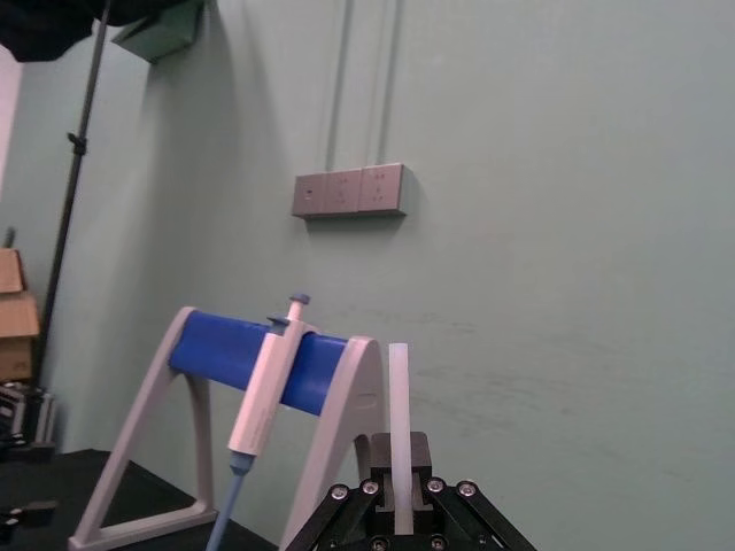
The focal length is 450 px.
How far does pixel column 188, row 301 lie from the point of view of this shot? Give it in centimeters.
118cm.

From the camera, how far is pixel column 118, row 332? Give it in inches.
54in.

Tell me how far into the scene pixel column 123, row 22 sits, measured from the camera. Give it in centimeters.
120cm.

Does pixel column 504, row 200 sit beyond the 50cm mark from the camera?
Yes.

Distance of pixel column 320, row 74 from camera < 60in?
Yes.

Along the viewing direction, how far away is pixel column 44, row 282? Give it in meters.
1.77m.

